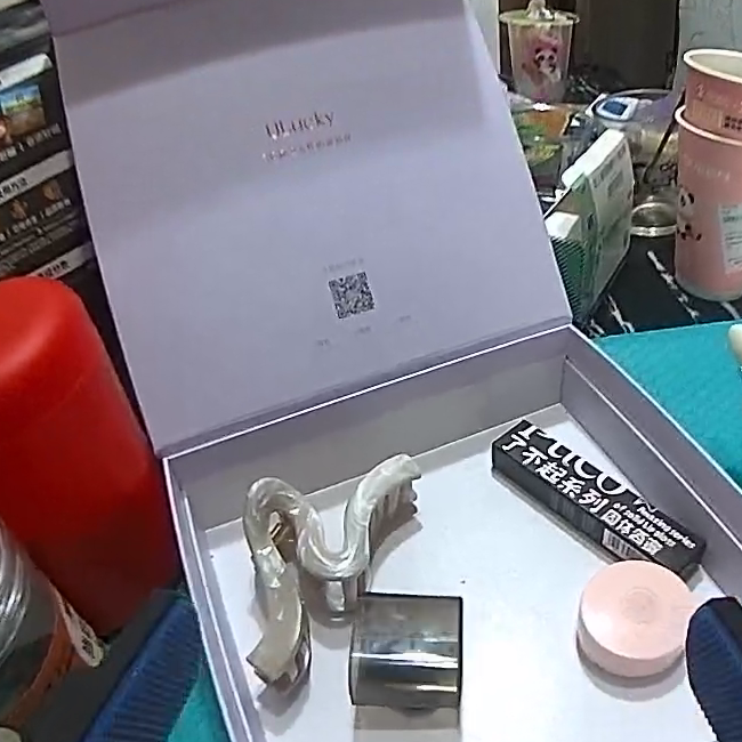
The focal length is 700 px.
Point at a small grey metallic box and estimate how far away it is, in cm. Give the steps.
Location: (406, 653)
Edges: (349, 650), (462, 655)
Size in the image = sqrt((462 - 349)**2 + (655 - 650)**2) = 113 px
Actual size ~ 4.3 cm
Depth = focal length * actual size / size in the image = 700 * 4.3 / 113 = 26.6 cm
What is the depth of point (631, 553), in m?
0.30
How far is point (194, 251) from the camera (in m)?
0.30
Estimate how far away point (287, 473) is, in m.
0.34
